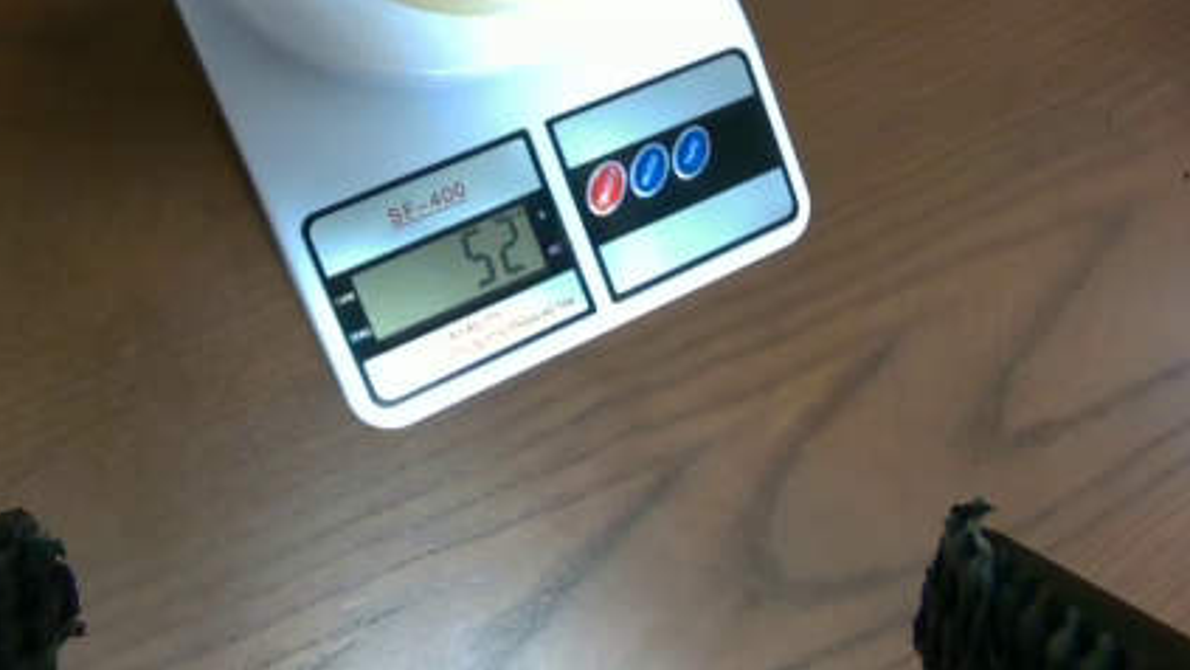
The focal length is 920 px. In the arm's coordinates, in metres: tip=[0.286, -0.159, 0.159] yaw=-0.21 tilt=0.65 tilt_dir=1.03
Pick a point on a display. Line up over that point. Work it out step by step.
Display: at (451, 271)
Going straight down, the gripper lands at: (356, 464)
Offset right in the image ≈ 0.022 m
Offset up in the image ≈ 0.052 m
Image right, in the arm's axes = (cos(yaw), sin(yaw)) = (cos(-0.21), sin(-0.21)) = (0.978, -0.208)
Image up, in the arm's axes = (-sin(yaw), cos(yaw)) = (0.208, 0.978)
Move = offset right * image right + offset up * image up = 0.022 * (0.978, -0.208) + 0.052 * (0.208, 0.978) = (0.032, 0.046) m
Goal = tip + move = (0.286, -0.159) + (0.032, 0.046) = (0.318, -0.113) m
Distance to move = sqrt(0.032^2 + 0.046^2) = 0.056 m
Lined up already (within 0.02 m)? 0.056 >= 0.02, so no
